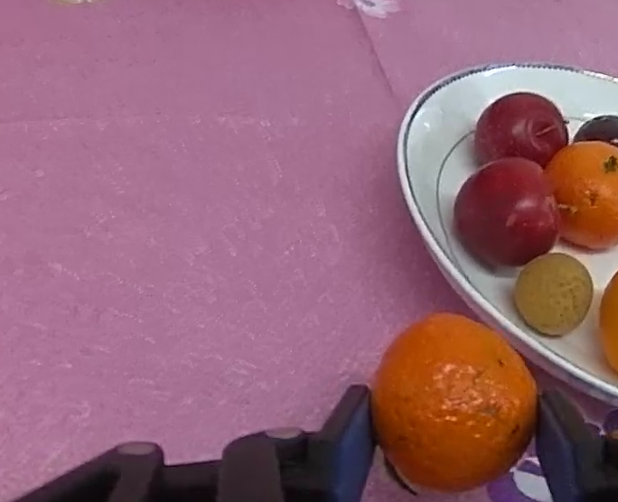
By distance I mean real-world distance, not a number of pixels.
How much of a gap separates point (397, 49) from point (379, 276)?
174mm

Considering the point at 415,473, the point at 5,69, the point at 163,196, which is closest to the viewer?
the point at 415,473

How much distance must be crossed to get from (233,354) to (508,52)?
0.868 ft

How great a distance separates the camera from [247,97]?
30.3 centimetres

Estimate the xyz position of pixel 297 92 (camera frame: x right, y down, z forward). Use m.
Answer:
(-0.007, -0.074, 0.313)

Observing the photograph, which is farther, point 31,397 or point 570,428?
point 31,397

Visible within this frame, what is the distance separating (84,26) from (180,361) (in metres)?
0.225

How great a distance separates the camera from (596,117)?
0.902 feet

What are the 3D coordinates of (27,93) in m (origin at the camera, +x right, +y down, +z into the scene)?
(-0.135, -0.072, 0.291)

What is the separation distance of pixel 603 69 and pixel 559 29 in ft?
0.177

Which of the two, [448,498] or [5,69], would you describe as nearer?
[448,498]

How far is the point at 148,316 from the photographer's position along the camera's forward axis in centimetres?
21.0

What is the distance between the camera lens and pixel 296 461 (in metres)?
0.106

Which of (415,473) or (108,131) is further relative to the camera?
(108,131)

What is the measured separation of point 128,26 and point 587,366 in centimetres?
28.6

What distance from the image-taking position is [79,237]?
231 millimetres

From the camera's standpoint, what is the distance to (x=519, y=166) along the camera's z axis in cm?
21.6

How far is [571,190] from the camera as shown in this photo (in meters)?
0.226

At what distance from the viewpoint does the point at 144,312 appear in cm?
21.1

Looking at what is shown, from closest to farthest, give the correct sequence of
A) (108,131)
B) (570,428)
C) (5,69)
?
1. (570,428)
2. (108,131)
3. (5,69)

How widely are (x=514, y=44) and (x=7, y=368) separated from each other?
333 millimetres

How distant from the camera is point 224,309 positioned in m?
0.216

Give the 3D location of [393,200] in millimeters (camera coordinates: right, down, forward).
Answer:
(33, -20, 263)
